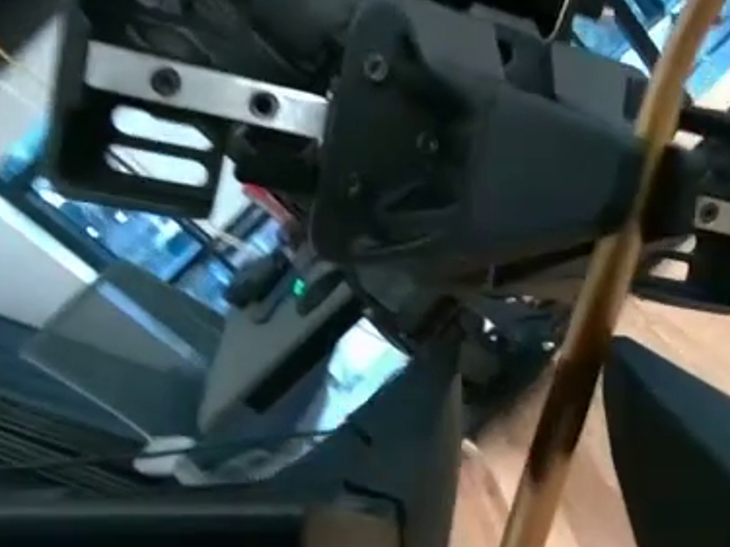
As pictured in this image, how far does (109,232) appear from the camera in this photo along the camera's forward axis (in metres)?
3.25

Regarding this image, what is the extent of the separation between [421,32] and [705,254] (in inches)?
4.32

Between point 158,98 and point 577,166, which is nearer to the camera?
point 577,166

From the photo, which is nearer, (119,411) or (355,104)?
(355,104)

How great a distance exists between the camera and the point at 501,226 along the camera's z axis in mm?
103

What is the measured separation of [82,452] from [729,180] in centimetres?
285.6

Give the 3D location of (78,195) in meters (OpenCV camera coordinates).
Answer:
(-0.061, -0.017, 0.150)

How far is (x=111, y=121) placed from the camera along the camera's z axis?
0.15 m

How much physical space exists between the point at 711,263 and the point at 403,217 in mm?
105

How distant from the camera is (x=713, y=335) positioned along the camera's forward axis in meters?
0.40

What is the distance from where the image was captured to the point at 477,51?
13.5cm

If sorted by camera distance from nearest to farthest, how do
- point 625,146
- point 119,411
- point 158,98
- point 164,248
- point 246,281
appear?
point 625,146
point 158,98
point 246,281
point 119,411
point 164,248

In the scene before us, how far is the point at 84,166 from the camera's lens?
152 mm

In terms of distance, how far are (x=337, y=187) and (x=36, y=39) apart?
3.16m

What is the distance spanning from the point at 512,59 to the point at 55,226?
339.5cm

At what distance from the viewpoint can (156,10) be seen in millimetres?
148

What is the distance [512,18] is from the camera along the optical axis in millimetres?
173

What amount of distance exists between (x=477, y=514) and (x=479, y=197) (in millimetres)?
407

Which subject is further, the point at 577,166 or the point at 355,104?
the point at 355,104

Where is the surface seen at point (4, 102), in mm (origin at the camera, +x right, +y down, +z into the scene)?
(-1519, -738, 2975)

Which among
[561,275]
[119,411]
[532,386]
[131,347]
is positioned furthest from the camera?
[131,347]

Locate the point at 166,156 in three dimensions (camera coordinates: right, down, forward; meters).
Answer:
(-0.045, -0.027, 0.156)

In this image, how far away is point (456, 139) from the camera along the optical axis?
117mm
